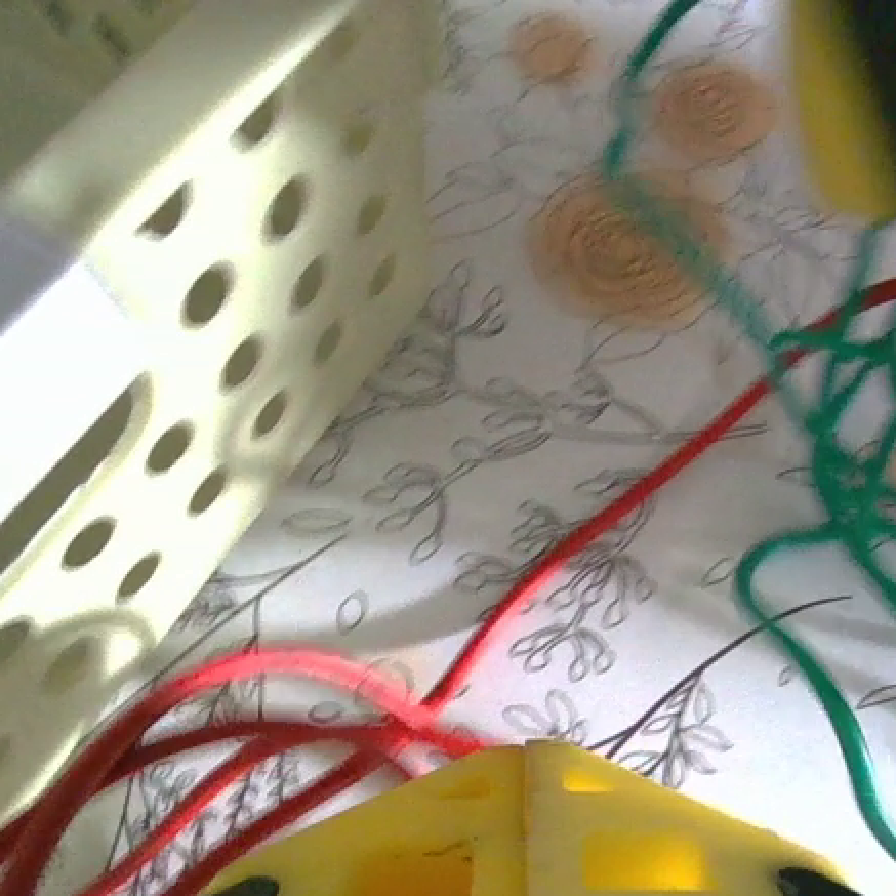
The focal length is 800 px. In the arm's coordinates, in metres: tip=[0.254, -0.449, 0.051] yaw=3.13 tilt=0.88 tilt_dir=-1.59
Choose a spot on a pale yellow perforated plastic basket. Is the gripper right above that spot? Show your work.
Pale yellow perforated plastic basket: at (119, 121)
Going straight down, the gripper lands at: (523, 800)
Gap right in the image ≈ -0.032 m
Gap up in the image ≈ 0.045 m
Image right, in the arm's axes = (cos(yaw), sin(yaw)) = (cos(3.13), sin(3.13)) = (-1.000, 0.012)
Image up, in the arm's axes = (-sin(yaw), cos(yaw)) = (-0.012, -1.000)
Move = gap right × image right + gap up × image up = -0.032 × (-1.000, 0.012) + 0.045 × (-0.012, -1.000) = (0.031, -0.045) m
Goal = tip + move = (0.254, -0.449) + (0.031, -0.045) = (0.285, -0.494) m
Length of the move = √(0.031² + (-0.045)²) = 0.055 m
Lined up (within 0.02 m)? 0.055 ≥ 0.02, so no
